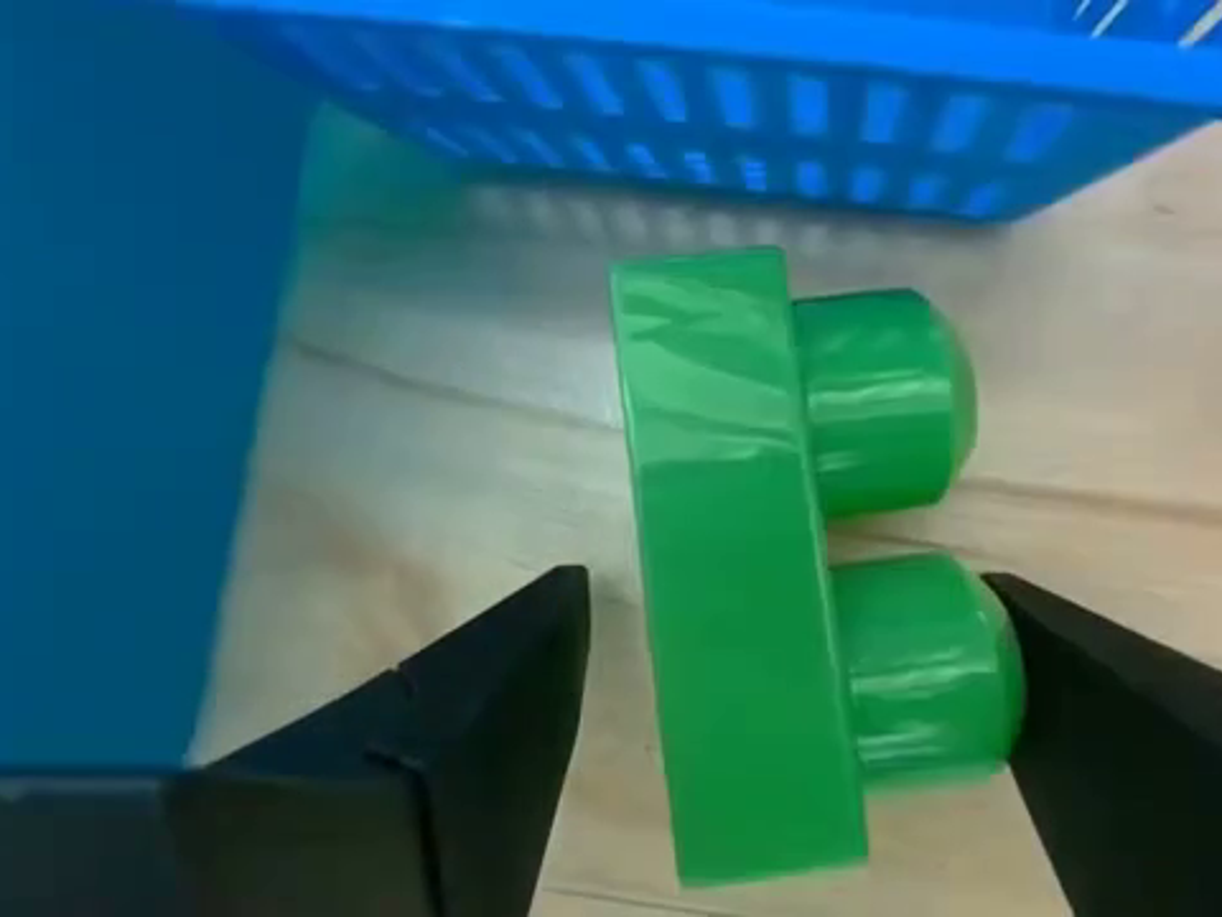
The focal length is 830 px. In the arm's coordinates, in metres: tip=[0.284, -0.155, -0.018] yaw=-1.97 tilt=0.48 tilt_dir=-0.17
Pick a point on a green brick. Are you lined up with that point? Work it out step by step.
Green brick: at (780, 587)
Going straight down, the gripper lands at: (787, 601)
Error right in the picture ≈ 0.000 m
Error up in the picture ≈ 0.003 m
Picture right, in the arm's axes = (cos(yaw), sin(yaw)) = (cos(-1.97), sin(-1.97)) = (-0.389, -0.921)
Picture up, in the arm's axes = (-sin(yaw), cos(yaw)) = (0.921, -0.389)
Move = error right × picture right + error up × picture up = 0.000 × (-0.389, -0.921) + 0.003 × (0.921, -0.389) = (0.003, -0.001) m
Target = tip + move = (0.284, -0.155) + (0.003, -0.001) = (0.287, -0.156) m
Distance to move = √(0.003² + (-0.001)²) = 0.003 m
Lined up (within 0.02 m)? 0.003 < 0.02, so yes
